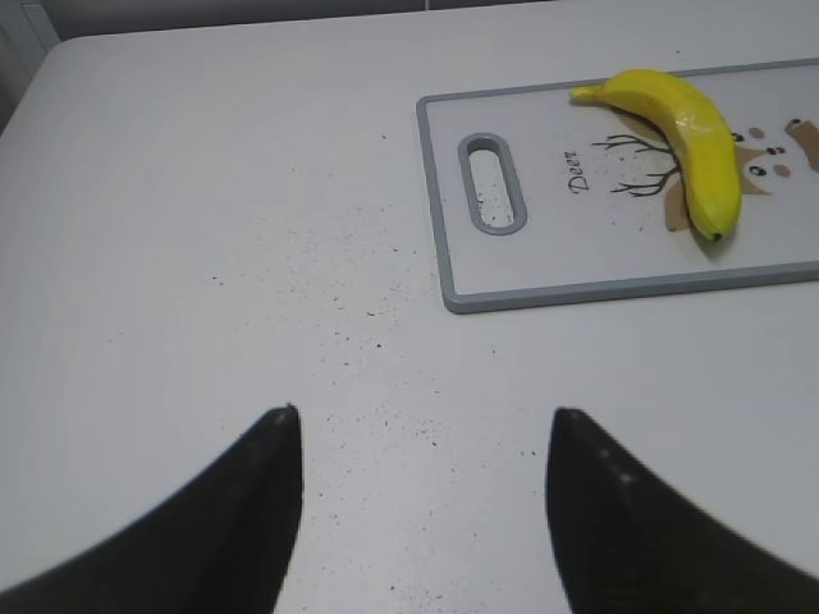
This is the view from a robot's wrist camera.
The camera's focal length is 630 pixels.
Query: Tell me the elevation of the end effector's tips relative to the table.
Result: about 21.4 centimetres
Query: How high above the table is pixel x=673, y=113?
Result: about 3.5 centimetres
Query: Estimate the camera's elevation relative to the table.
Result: about 32.8 centimetres
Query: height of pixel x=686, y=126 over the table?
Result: about 3.5 centimetres
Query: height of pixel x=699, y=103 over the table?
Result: about 4.0 centimetres
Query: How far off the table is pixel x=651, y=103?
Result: about 3.0 centimetres
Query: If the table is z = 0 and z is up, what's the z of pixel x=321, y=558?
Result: about 0.0 centimetres
